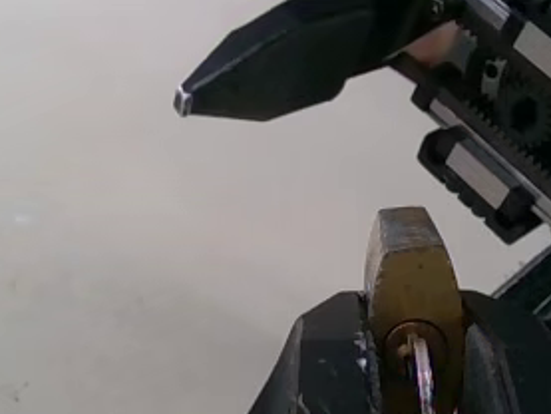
**I'm wondering how far point <327, 14> is from point <337, 34>. In centimeters, please.**
0.6 cm.

**what depth is point <392, 50> at
In centimeters, please.**
19.1 cm.

**Which is closer: point <422, 295>, point <337, 34>?**
Point <422, 295>.

**From the camera, how far is point <142, 267>, in centimeters?**
29.0 cm.

**Estimate depth: point <22, 192>. In centimeters, please.**
29.2 cm.

**Point <124, 409> is how far from the camera, in centimeters?**
23.3 cm.

